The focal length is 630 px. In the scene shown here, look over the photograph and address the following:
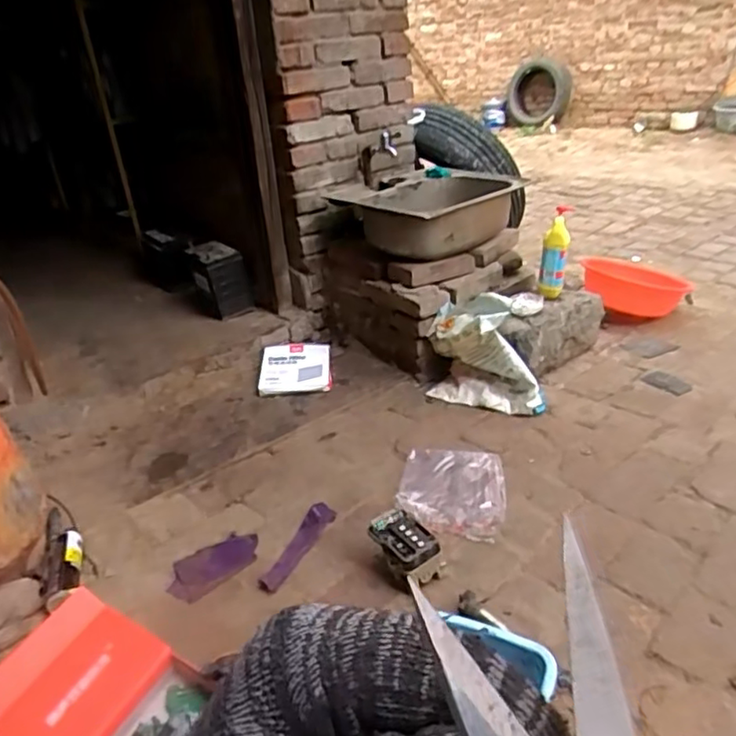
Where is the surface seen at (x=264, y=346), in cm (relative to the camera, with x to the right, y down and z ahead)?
(-30.7, -6.4, 187.3)

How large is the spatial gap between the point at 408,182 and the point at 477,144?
11.01 inches

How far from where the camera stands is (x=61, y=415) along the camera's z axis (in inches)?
63.78

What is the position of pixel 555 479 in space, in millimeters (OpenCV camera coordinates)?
(390, 233, 1311)

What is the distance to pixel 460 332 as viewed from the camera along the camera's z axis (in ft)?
5.141

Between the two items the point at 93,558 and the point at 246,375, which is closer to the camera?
the point at 93,558

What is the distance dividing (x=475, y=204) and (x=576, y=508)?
786 millimetres

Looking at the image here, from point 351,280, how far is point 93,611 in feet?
3.603

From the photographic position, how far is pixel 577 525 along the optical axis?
1.150 metres

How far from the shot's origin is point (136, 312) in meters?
2.224

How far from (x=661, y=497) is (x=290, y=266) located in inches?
45.91

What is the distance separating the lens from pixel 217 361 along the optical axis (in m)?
1.812

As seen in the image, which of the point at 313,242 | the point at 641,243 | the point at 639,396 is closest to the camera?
the point at 639,396

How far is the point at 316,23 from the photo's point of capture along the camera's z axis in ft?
5.049

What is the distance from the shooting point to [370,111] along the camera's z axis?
174.8 centimetres

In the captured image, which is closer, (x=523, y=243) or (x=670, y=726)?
(x=670, y=726)

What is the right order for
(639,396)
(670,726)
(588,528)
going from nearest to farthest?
(670,726) → (588,528) → (639,396)

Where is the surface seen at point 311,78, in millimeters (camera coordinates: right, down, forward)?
(-146, -743, 1615)

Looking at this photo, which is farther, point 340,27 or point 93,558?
point 340,27

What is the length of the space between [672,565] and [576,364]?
28.29 inches

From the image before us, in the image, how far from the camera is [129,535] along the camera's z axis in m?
1.300

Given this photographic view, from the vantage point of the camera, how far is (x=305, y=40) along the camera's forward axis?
1.552 metres

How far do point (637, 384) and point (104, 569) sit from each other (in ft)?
4.219
